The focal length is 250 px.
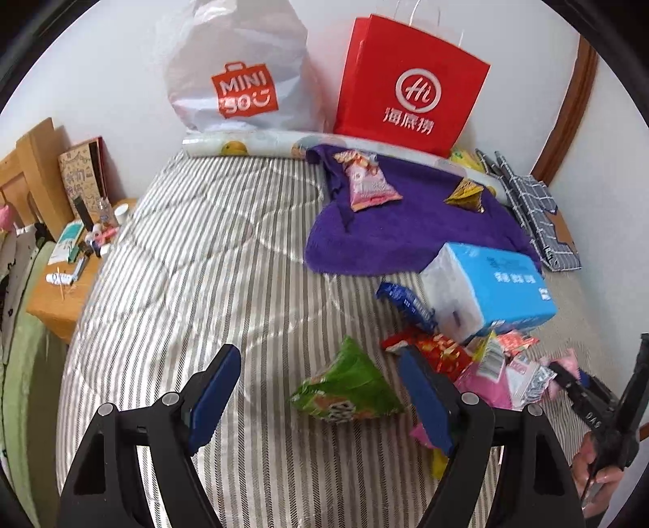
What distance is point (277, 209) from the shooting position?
0.278 metres

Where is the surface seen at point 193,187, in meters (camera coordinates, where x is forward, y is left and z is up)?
(0.283, 0.169, 0.127)

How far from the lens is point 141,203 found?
0.828ft

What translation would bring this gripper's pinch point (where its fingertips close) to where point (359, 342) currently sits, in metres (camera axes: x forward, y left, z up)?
(0.065, -0.032, -0.013)

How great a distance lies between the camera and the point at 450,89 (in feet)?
0.948

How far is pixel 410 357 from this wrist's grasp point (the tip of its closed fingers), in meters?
0.050

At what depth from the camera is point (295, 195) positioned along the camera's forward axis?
0.977 feet

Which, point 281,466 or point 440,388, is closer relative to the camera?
point 440,388

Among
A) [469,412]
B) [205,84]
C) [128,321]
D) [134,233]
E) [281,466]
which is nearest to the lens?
[469,412]

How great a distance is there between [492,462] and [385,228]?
0.910 feet

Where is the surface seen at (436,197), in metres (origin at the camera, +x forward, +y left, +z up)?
(0.357, -0.188, 0.139)

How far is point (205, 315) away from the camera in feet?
0.614

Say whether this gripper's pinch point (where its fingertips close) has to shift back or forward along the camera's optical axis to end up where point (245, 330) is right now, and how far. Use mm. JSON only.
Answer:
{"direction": "forward", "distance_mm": 55}

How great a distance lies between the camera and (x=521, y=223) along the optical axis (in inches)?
15.05

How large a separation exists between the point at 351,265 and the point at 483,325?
0.126 m

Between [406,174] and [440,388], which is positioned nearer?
[440,388]

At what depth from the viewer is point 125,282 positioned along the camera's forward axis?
18.5 centimetres

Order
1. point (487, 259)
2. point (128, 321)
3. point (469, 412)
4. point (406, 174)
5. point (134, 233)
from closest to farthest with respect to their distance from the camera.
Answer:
point (469, 412) < point (128, 321) < point (487, 259) < point (134, 233) < point (406, 174)

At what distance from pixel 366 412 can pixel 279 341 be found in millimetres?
85

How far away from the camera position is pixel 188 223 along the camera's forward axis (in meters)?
0.244

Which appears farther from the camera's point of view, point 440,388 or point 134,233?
point 134,233

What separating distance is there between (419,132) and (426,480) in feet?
1.628

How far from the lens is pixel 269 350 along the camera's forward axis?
179 mm

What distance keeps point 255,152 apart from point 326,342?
0.969 feet

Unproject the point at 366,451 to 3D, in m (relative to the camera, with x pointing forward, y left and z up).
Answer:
(0.143, -0.032, -0.117)

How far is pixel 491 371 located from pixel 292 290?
0.169 m

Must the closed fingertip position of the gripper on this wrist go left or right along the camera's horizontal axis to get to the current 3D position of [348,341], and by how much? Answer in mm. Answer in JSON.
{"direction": "right", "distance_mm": 19}
